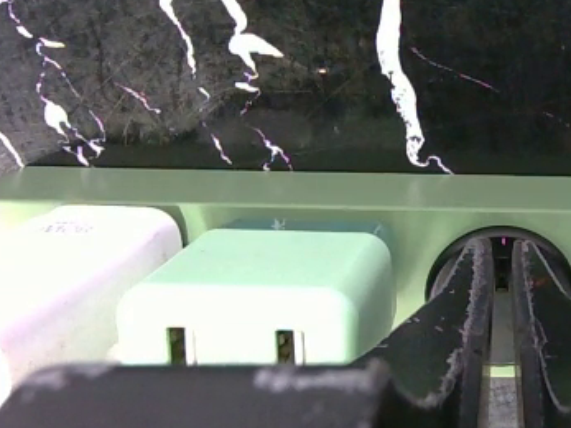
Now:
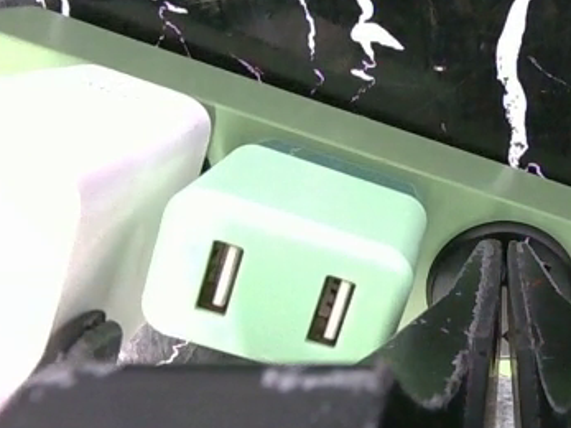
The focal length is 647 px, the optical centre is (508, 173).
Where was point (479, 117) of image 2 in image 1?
[371, 116]
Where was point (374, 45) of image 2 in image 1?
[253, 55]
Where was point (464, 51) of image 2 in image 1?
[345, 50]
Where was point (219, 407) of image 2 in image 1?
on the gripper
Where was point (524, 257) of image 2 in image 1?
moved
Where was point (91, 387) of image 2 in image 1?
on the gripper
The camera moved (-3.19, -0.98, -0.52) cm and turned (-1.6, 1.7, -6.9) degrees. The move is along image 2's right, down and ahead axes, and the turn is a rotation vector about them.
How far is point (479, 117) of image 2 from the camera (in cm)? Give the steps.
Same point in image 1: (371, 116)
Lens distortion: small
Corrected for the turn = (371, 116) rotated by (1.6, -1.7, 6.9) degrees = (359, 80)
Disparity in x = 359 - 479 = -120 px
Pixels from centre = 359 - 508 = -149 px
Depth = (focal length · move right - pixels from centre · move ahead) / disparity = (647 · (-3.19) - (-149) · (-0.52)) / (-120) = (-2063.93 - 77.48) / (-120) = -2141.41 / (-120) = 17.8 cm
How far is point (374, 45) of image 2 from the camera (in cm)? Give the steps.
Same point in image 1: (253, 55)
Lens distortion: small
Corrected for the turn = (253, 55) rotated by (1.6, -1.7, 6.9) degrees = (246, 3)
Disparity in x = 246 - 374 = -128 px
Pixels from centre = 246 - 508 = -262 px
Depth = (focal length · move right - pixels from centre · move ahead) / disparity = (647 · (-3.19) - (-262) · (-0.52)) / (-128) = (-2063.93 - 136.24) / (-128) = -2200.17 / (-128) = 17.2 cm
